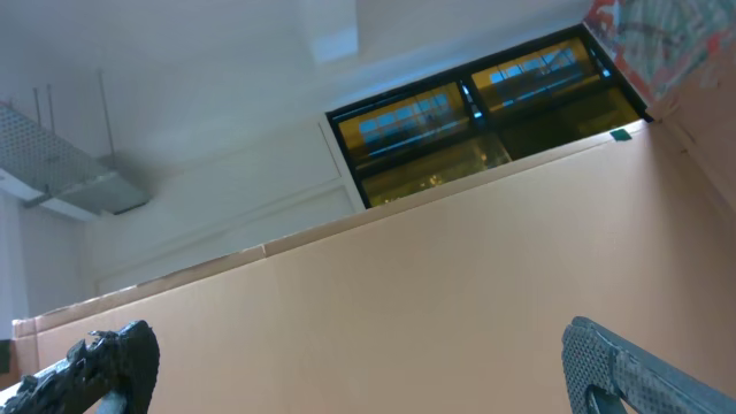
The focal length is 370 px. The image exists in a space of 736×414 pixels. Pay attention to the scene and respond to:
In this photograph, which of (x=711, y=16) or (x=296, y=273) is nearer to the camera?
(x=296, y=273)

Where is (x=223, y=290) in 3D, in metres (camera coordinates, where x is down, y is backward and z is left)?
(0.177, -0.805, 0.314)

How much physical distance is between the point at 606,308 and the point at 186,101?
248.0cm

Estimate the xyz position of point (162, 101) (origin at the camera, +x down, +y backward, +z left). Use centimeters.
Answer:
(-67.4, -234.2, 130.3)

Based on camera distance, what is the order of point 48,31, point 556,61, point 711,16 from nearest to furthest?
1. point 48,31
2. point 711,16
3. point 556,61

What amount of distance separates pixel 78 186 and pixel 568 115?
332.2cm

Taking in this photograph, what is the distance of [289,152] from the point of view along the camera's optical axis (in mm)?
2715

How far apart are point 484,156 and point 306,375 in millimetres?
2216

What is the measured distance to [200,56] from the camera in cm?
216.5

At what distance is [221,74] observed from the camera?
2291 mm

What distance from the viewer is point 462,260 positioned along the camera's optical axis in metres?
0.853

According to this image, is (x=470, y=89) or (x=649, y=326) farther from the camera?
(x=470, y=89)

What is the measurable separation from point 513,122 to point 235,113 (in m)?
1.957

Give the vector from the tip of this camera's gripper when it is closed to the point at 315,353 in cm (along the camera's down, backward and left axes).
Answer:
(26.7, -67.5, 10.9)

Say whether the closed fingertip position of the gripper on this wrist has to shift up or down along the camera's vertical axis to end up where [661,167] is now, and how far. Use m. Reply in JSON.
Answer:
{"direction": "up", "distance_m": 0.140}

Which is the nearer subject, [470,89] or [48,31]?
[48,31]

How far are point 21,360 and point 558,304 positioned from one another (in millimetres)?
1119

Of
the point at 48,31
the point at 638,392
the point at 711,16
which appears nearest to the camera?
the point at 638,392

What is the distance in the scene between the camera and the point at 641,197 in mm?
925

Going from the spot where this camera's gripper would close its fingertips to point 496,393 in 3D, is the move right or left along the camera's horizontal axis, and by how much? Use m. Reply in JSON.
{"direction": "right", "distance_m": 0.263}

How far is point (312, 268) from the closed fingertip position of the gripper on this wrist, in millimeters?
753

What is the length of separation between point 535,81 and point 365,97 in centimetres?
126.9

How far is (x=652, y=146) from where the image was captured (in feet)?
3.199

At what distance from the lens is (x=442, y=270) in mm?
844

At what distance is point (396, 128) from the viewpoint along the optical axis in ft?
8.934

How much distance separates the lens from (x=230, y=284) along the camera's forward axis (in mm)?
810

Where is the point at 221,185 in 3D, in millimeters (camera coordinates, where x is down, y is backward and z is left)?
(-163, -2681, 1062)
